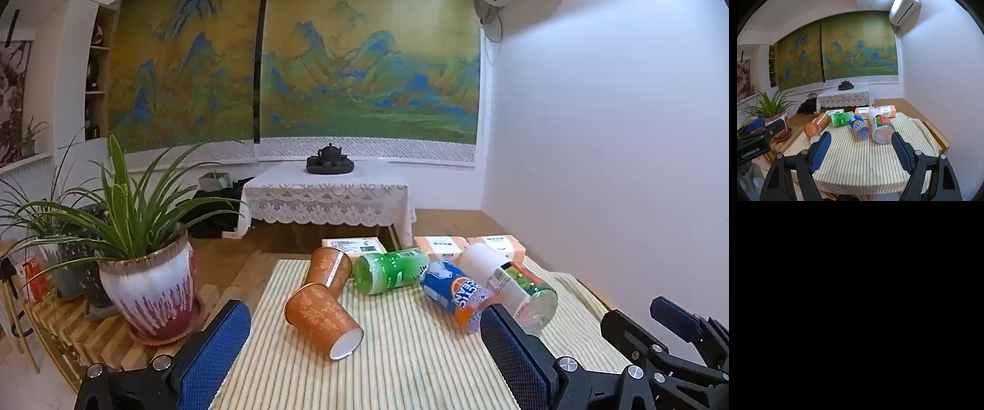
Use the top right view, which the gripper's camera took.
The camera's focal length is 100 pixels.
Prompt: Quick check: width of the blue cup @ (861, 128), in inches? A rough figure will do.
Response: 2 in

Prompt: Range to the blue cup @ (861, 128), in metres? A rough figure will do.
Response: 0.34 m

